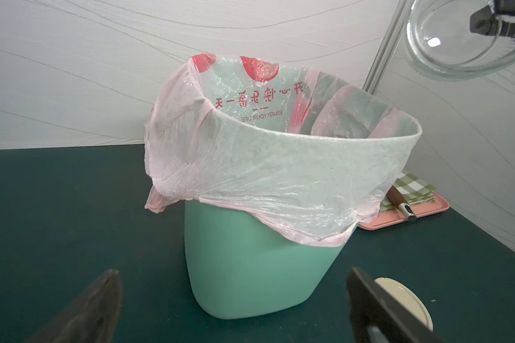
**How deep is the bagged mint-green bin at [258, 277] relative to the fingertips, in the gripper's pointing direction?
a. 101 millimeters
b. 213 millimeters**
a

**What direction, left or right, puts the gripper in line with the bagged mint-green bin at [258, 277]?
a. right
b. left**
a

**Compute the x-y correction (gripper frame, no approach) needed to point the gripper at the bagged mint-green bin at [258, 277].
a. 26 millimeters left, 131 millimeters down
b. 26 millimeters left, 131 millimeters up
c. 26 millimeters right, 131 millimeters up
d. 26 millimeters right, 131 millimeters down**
d

